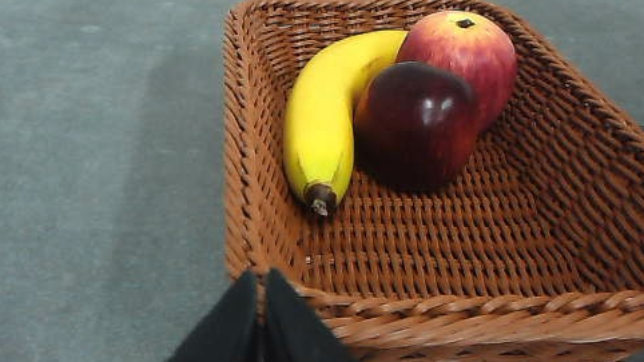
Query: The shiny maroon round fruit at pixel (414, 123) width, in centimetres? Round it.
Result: 6 cm or so.
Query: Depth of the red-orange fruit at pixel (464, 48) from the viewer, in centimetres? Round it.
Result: Roughly 34 cm from the viewpoint.
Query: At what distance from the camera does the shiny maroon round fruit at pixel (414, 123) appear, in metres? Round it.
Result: Roughly 0.30 m.
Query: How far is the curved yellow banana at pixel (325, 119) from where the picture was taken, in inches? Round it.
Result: Looks like 12 in.
